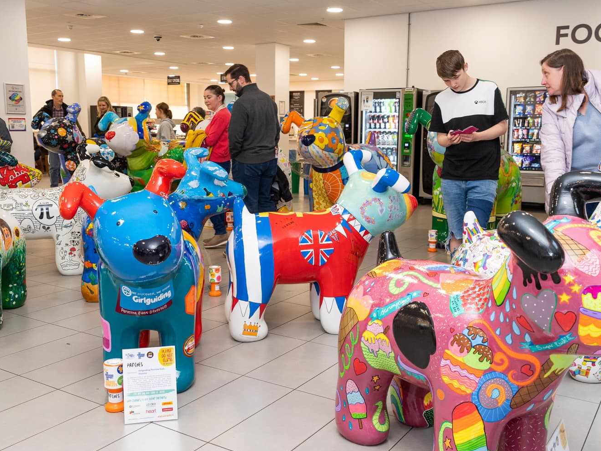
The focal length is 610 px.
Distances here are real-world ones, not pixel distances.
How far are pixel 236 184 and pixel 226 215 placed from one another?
2.27 m

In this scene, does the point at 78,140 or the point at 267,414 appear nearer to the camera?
the point at 267,414

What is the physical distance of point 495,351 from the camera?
179 centimetres

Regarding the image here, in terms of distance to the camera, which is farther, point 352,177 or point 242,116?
point 242,116

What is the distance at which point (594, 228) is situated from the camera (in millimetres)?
1716

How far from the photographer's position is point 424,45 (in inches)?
381

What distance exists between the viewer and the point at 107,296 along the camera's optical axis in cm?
266

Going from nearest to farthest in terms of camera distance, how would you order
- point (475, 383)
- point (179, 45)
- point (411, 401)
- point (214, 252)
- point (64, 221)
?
point (475, 383) < point (411, 401) < point (64, 221) < point (214, 252) < point (179, 45)

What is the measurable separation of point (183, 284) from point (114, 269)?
1.32 ft

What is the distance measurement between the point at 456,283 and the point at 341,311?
166 centimetres

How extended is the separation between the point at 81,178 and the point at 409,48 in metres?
6.64

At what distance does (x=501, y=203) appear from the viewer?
5.85m

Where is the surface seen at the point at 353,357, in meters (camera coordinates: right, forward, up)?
(0.19, 2.23, -0.48)

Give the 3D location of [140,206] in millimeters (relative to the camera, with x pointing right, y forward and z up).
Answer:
(-646, 2465, 76)

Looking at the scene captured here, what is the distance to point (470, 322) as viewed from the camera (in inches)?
72.8

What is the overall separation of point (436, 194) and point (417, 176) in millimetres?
3470

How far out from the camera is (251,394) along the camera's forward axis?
286cm

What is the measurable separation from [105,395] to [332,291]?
1.38 meters

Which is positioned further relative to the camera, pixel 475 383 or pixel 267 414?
pixel 267 414

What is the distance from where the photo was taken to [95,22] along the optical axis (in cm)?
1091

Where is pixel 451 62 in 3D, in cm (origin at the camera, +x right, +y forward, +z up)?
(92, 376, 99)

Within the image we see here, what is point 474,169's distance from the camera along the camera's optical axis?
387 centimetres

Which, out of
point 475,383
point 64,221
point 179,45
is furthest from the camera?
point 179,45
